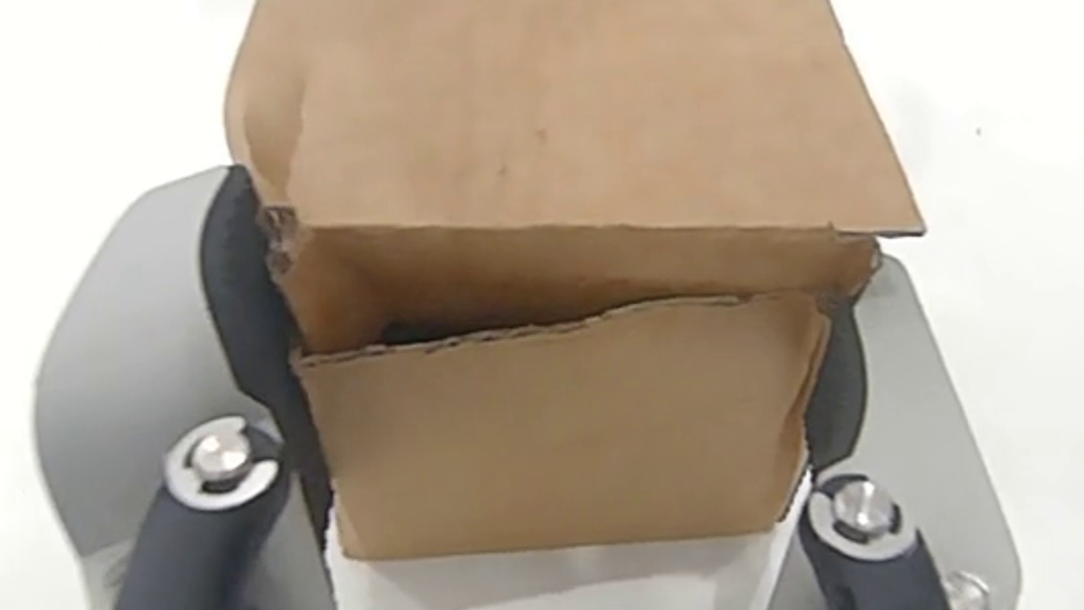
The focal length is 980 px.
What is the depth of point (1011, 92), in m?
0.255
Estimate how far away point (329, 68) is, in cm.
12.6
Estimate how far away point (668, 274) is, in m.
0.114
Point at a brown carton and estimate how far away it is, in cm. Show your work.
Location: (570, 160)
Edge pixels: (271, 231), (907, 185)
Apparent size = sqrt((907 - 271)**2 + (231 - 185)**2) = 638 px
True size ~ 7.3 cm
Depth = focal length * true size / apparent size = 980 * 7.3 / 638 = 11.2 cm
